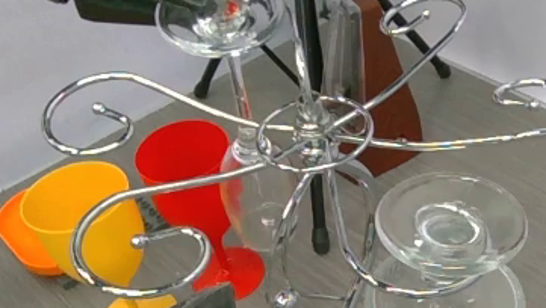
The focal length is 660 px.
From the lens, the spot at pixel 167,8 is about 38 cm away.
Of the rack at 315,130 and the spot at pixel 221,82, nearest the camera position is the rack at 315,130.
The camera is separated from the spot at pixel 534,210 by 68 cm.
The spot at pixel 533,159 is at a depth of 75 cm.
